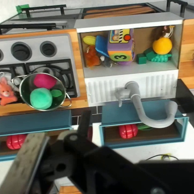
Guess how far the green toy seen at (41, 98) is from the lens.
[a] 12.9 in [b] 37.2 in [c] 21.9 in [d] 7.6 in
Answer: [c] 21.9 in
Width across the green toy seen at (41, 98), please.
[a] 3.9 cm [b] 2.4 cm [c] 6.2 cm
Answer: [c] 6.2 cm
